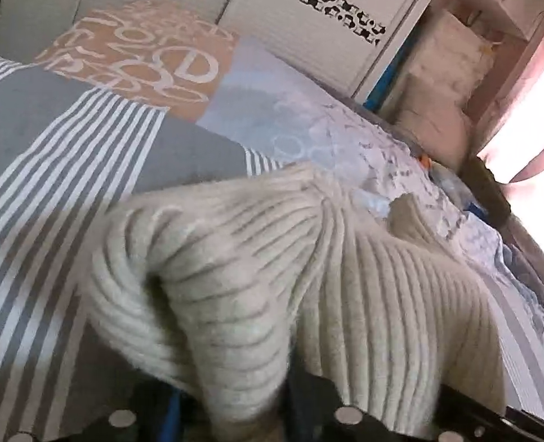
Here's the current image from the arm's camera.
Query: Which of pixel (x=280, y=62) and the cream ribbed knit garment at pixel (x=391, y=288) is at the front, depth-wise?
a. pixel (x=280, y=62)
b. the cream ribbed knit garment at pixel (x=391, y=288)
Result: b
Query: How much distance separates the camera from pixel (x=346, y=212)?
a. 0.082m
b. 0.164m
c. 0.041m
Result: b
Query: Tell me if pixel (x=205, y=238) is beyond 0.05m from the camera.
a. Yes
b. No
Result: a
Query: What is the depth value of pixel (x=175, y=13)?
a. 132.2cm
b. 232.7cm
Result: a
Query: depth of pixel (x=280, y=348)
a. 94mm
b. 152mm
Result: a
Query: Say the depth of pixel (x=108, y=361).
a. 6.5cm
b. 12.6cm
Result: b
